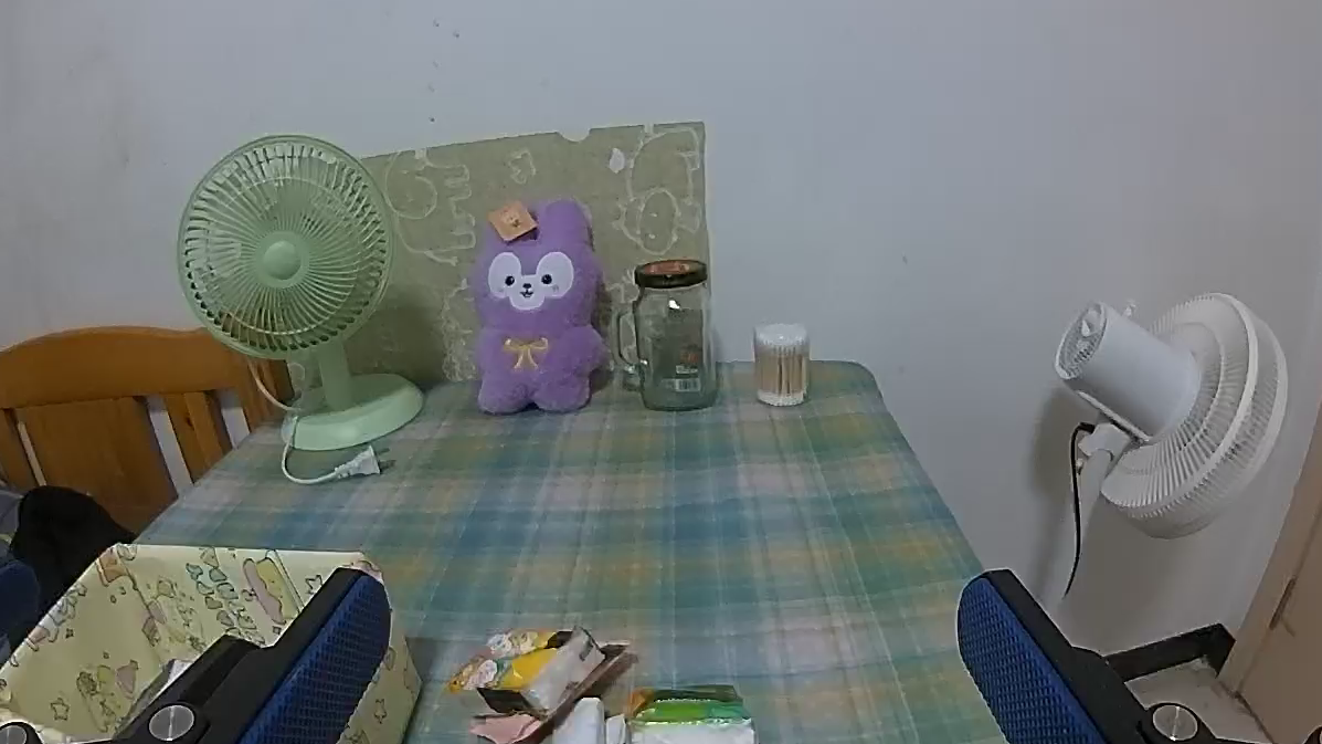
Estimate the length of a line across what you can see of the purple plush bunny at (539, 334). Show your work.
True size ≈ 18.6 cm
Opposite edges: (532, 233), (545, 409)
Apparent size = √((545 − 532)² + (409 − 233)²) = 176 px
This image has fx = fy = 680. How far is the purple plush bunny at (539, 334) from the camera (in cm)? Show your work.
Depth = focal length × true size / apparent size = 680 × 18.6 / 176 = 71.9 cm
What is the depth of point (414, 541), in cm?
49.0
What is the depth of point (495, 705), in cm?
30.7
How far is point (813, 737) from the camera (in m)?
0.304
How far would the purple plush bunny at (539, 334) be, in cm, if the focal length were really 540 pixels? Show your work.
Depth = focal length × true size / apparent size = 540 × 18.6 / 176 = 57.1 cm
